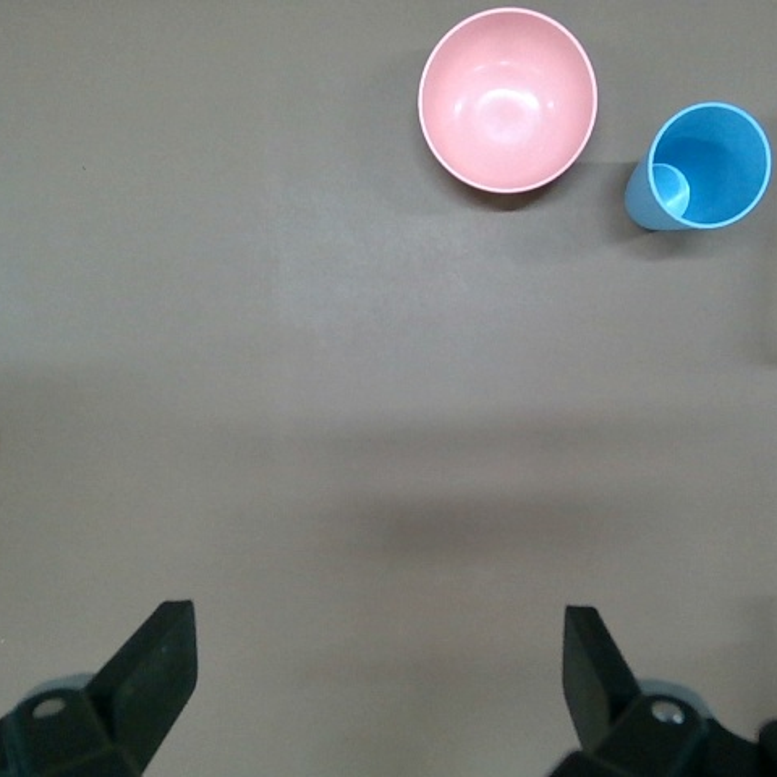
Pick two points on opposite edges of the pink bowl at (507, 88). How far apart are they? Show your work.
Physical size ≈ 13.7 cm
Opposite edges: (418, 100), (596, 100)
Apparent size = 596 - 418 = 178 px
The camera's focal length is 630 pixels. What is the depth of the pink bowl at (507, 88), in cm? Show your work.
Depth = focal length × physical size / apparent size = 630 × 13.7 / 178 = 48.5 cm
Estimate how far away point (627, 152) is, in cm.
52.4
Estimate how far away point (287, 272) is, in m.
0.543
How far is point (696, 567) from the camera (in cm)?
56.3
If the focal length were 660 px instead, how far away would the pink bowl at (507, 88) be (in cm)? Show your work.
Depth = focal length × physical size / apparent size = 660 × 13.7 / 178 = 50.8 cm
